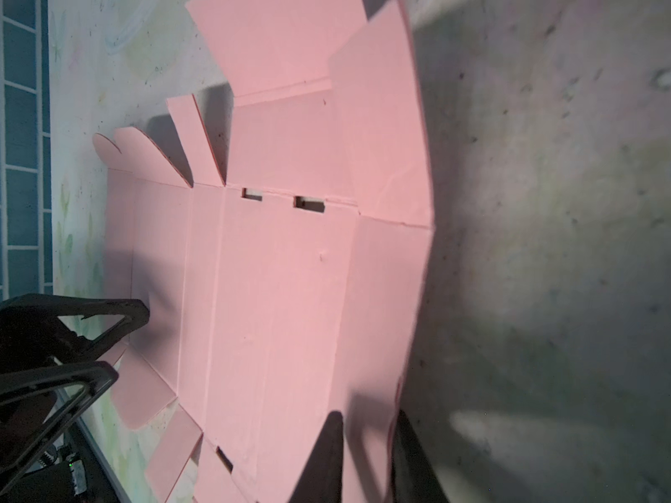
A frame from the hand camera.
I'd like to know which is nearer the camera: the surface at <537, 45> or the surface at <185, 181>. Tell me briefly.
Going with the surface at <537, 45>.
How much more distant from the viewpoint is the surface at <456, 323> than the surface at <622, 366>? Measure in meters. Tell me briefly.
by 0.026 m
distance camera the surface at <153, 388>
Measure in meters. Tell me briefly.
About 0.236 m.
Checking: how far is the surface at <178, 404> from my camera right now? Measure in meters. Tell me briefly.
About 0.217 m.
